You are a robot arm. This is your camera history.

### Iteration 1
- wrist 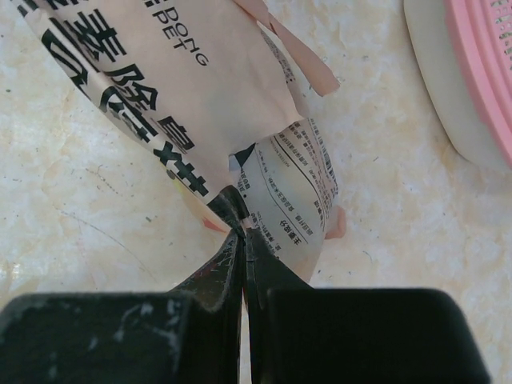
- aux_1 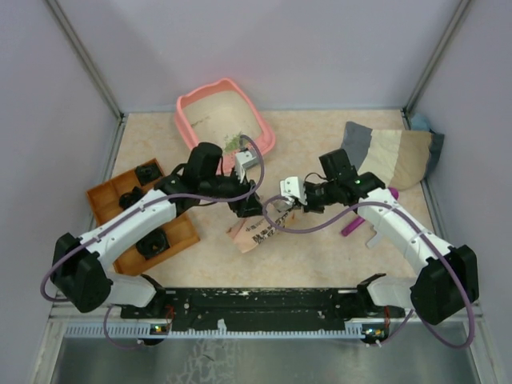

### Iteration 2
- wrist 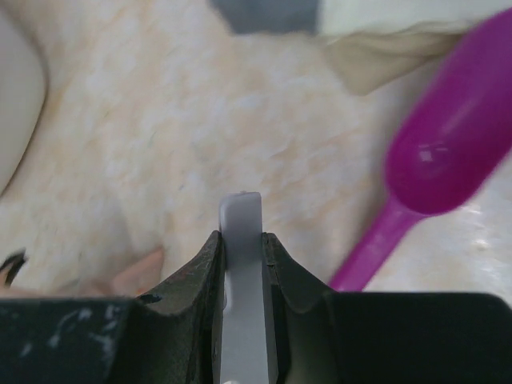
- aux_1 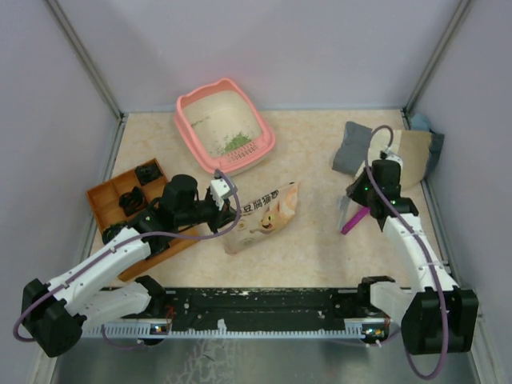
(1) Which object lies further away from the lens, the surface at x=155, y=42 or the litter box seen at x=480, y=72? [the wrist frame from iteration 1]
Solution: The litter box seen at x=480, y=72 is more distant.
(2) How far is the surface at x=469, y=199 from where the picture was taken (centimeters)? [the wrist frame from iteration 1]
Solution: Around 36.5cm.
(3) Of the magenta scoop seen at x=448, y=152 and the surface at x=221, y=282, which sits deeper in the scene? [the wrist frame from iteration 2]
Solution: That would be the magenta scoop seen at x=448, y=152.
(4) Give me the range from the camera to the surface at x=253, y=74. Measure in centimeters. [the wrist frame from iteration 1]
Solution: Close to 16.6cm.
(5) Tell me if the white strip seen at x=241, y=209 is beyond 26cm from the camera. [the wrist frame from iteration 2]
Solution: no
